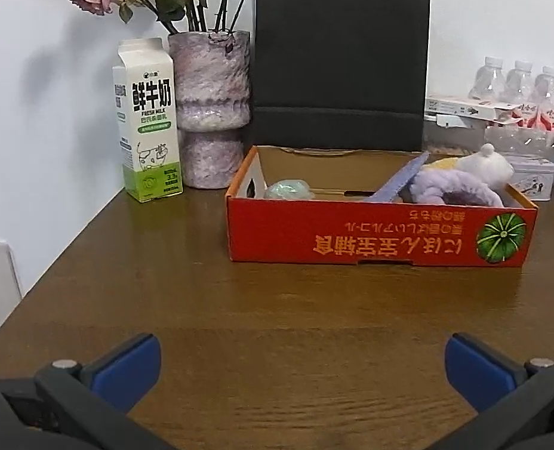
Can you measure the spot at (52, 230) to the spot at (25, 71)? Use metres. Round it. 0.33 m
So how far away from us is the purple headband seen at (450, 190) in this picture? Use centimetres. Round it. 43 cm
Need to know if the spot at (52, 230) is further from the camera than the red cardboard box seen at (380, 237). Yes
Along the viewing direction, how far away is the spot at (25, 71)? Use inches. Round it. 29 in
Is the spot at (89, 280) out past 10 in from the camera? Yes
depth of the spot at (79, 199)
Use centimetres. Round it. 83 cm
